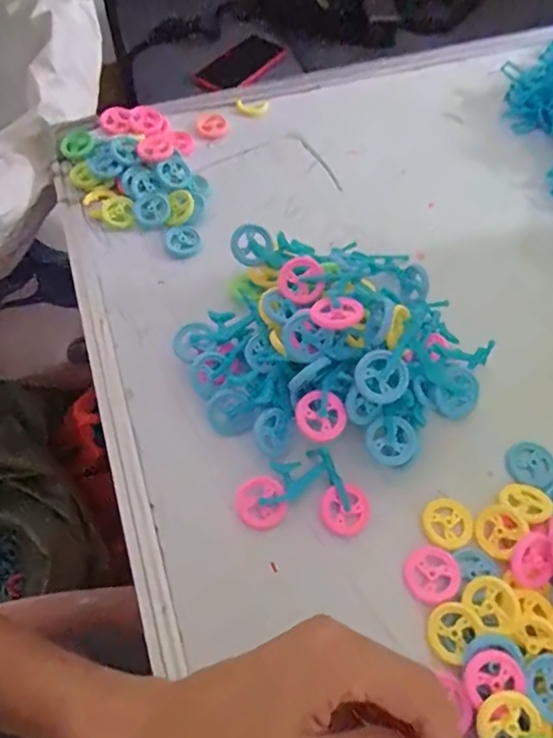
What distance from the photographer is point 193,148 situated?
489 millimetres

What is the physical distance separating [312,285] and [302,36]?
0.863 metres

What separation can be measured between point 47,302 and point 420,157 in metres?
0.452

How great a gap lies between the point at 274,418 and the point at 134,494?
9.6 centimetres

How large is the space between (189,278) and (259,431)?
14.6cm

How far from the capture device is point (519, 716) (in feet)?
0.853

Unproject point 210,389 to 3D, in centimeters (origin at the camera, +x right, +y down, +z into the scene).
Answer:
(-4.2, 1.3, 34.8)

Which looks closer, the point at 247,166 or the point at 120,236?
the point at 120,236

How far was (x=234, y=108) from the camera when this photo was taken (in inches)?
20.45

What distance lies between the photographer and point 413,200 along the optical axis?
18.29 inches

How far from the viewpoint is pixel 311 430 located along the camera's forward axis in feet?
1.046

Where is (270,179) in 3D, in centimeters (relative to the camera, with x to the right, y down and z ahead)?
(-0.6, -16.5, 47.1)

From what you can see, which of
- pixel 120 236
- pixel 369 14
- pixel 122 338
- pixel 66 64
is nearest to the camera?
pixel 122 338

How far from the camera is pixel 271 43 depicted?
980 millimetres

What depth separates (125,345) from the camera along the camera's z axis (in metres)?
0.387

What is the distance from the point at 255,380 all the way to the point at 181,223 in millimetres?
172

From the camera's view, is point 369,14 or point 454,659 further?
point 369,14

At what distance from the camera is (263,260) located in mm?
391

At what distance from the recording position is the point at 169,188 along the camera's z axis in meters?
0.450

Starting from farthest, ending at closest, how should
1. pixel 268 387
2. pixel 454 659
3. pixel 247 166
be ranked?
1. pixel 247 166
2. pixel 268 387
3. pixel 454 659

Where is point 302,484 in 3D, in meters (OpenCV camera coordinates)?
(0.016, 0.070, 0.327)

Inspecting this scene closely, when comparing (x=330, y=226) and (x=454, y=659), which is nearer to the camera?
(x=454, y=659)

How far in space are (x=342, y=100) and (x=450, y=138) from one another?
110mm
